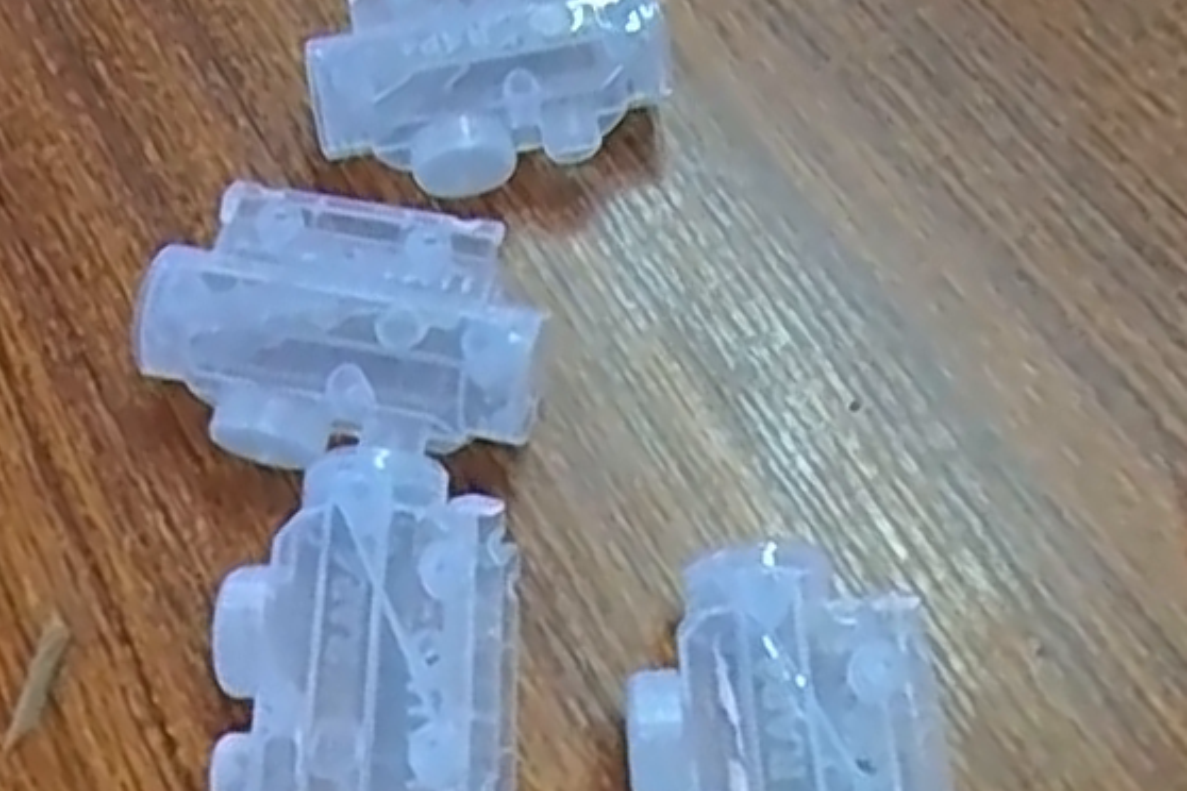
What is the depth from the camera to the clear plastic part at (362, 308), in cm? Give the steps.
Edge pixels: (135, 325), (542, 325)
Physical span across the view ≈ 7.2 cm
Span in the image = 542 - 135 = 407 px
Focal length ≈ 1400 px
Distance from the camera = focal length × physical span / span in the image = 1400 × 7.2 / 407 = 24.8 cm
